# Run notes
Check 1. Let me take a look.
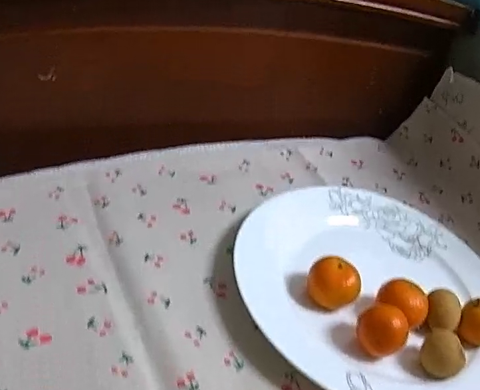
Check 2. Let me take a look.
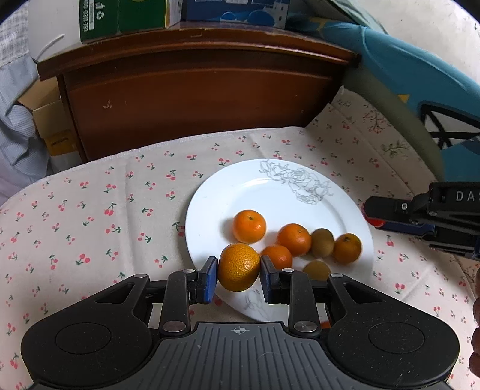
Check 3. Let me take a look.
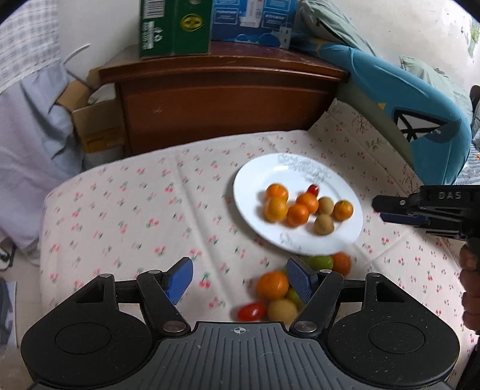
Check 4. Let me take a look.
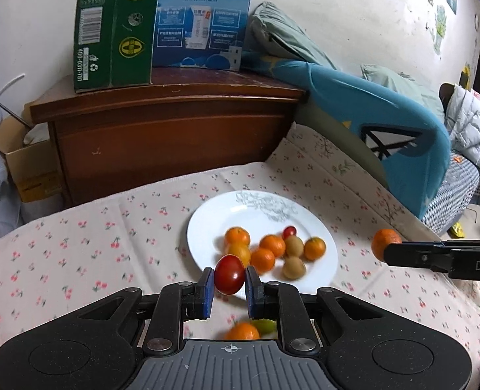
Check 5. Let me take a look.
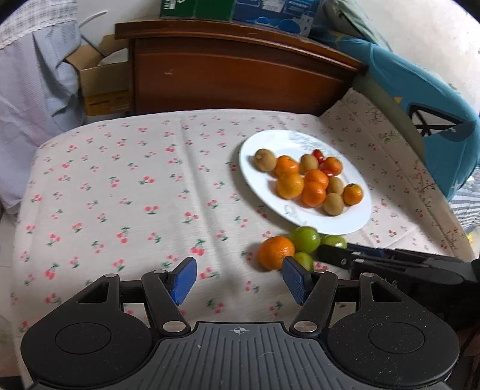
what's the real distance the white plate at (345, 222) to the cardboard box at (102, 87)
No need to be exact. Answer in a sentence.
The straight-line distance between the white plate at (345, 222) and the cardboard box at (102, 87) is 550 mm.
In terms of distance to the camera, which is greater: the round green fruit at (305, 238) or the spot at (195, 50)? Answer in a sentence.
Out of the round green fruit at (305, 238) and the spot at (195, 50), the one further from the camera is the spot at (195, 50).
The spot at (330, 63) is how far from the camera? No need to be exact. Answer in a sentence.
From where the picture was taken, the spot at (330, 63) is about 358 mm away.
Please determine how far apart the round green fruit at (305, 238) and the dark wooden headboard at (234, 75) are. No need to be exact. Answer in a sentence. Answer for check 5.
Going straight from the round green fruit at (305, 238) to the dark wooden headboard at (234, 75) covers 313 mm.
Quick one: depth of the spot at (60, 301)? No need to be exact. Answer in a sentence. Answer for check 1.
From where the picture was taken, the spot at (60, 301) is about 261 mm away.
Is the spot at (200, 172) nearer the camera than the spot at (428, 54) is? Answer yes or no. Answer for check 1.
yes
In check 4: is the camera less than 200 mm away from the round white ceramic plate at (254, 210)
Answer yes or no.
no
